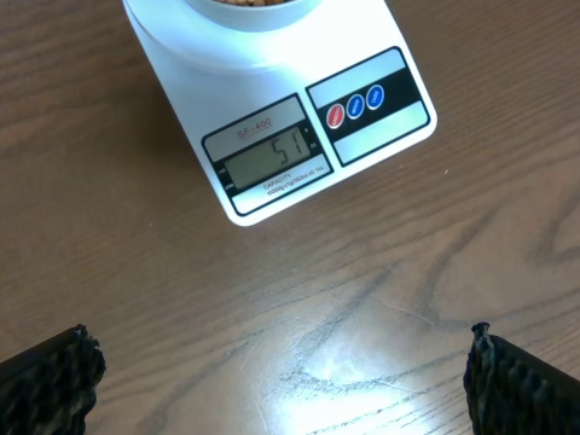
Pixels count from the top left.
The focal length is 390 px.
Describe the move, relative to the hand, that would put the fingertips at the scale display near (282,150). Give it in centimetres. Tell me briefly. 0 cm left, 0 cm up and 17 cm forward to get there.
